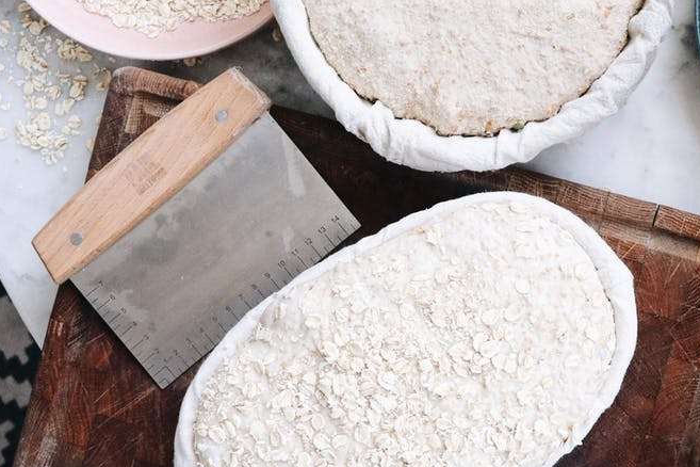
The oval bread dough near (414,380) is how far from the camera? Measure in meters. 0.795
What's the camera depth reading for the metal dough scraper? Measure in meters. 0.861
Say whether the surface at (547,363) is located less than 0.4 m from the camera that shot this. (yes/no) no
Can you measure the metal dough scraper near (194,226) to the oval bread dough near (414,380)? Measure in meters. 0.160
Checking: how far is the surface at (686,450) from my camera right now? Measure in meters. 0.873
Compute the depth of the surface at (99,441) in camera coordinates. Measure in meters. 0.893
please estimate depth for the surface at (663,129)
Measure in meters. 0.903
